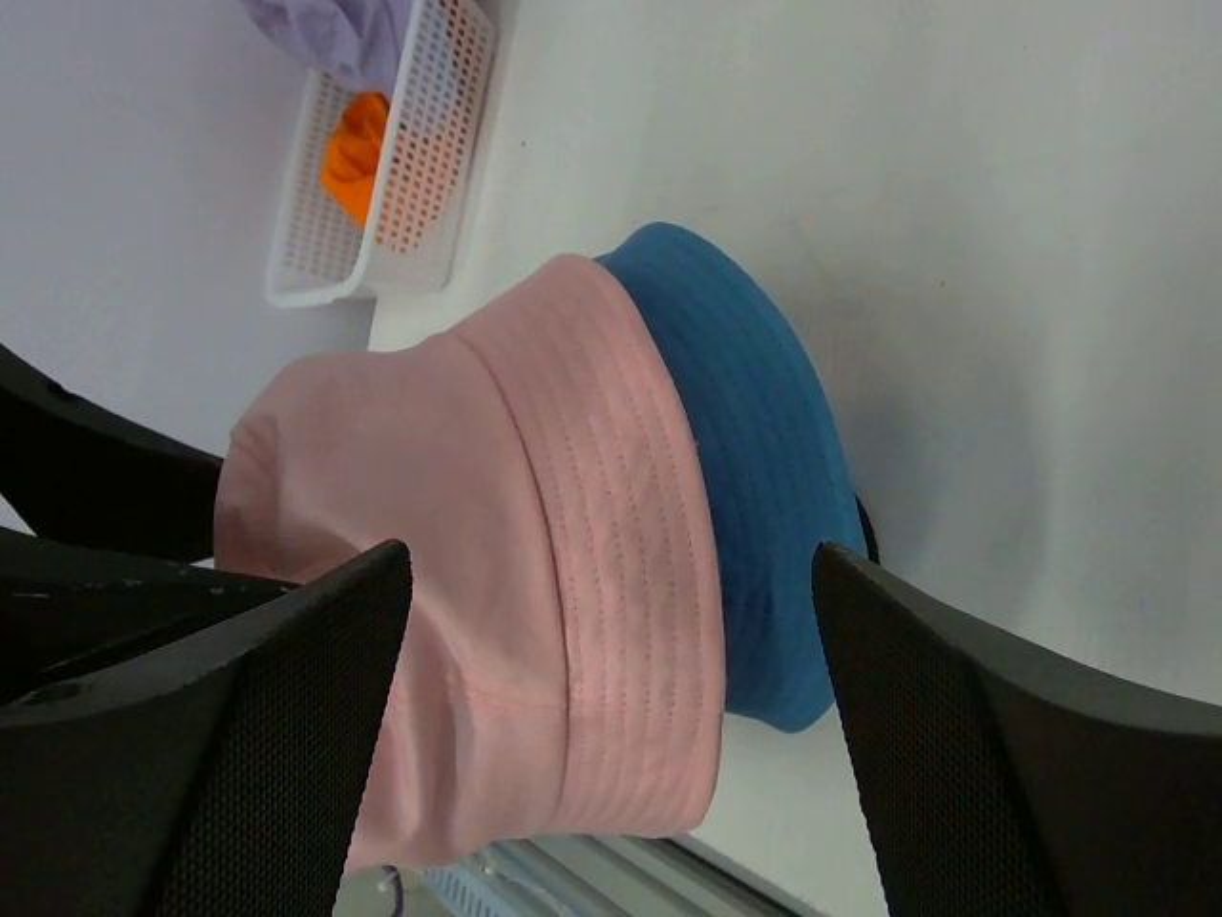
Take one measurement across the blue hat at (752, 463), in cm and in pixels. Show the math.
Actual size ≈ 18.3 cm
Endpoints: (685, 230), (824, 708)
Size in pixels = √((824 - 685)² + (708 - 230)²) = 498 px
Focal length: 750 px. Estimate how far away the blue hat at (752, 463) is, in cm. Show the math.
Distance from the camera = focal length · actual size / size in pixels = 750 · 18.3 / 498 = 27.6 cm
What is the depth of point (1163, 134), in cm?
31.2
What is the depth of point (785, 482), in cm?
24.8
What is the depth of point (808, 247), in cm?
43.6
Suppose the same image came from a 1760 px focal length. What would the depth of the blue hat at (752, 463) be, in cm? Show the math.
Distance from the camera = focal length · actual size / size in pixels = 1760 · 18.3 / 498 = 64.7 cm
